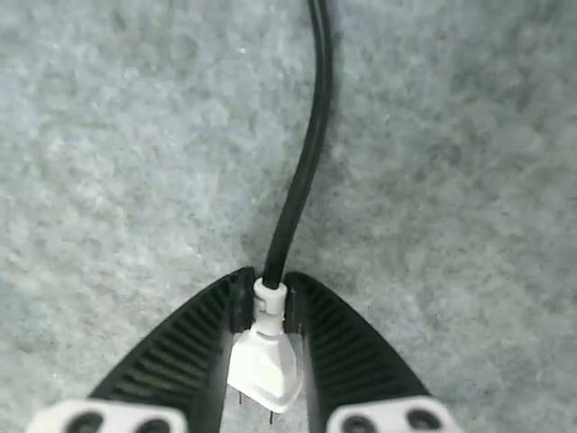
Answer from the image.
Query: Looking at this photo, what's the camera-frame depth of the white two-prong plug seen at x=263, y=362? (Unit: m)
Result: 0.124
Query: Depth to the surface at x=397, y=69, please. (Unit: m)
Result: 0.098
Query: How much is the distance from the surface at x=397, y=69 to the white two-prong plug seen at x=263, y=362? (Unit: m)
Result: 0.090
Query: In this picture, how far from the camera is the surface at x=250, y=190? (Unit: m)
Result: 0.111
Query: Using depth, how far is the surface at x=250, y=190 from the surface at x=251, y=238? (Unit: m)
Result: 0.015
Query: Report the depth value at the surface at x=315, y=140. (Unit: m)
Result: 0.101
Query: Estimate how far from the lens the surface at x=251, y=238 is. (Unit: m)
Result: 0.117
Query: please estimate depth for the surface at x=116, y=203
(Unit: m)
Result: 0.114
